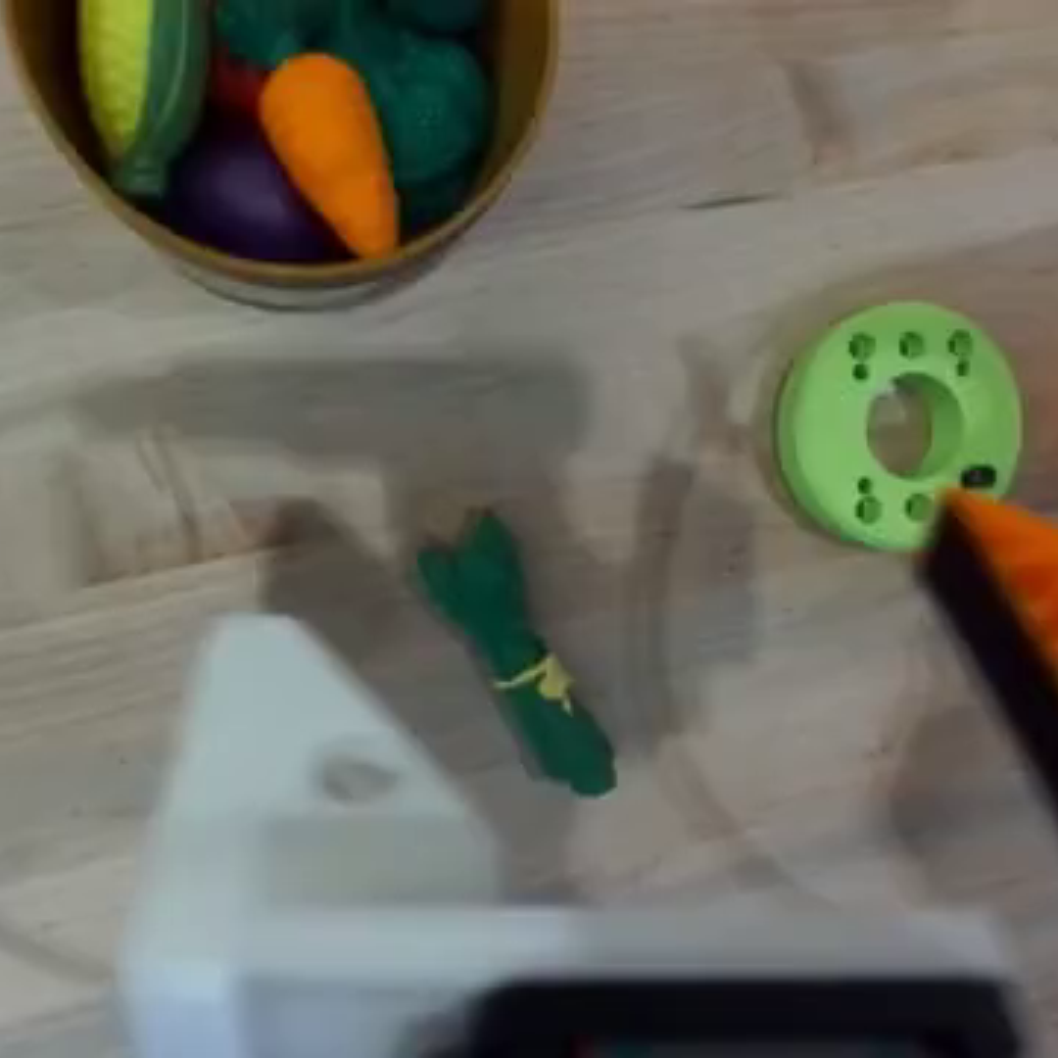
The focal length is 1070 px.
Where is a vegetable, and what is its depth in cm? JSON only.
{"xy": [518, 659], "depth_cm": 37.7}
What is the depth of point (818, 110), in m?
0.421
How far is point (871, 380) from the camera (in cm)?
39.7
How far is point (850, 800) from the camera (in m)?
0.400
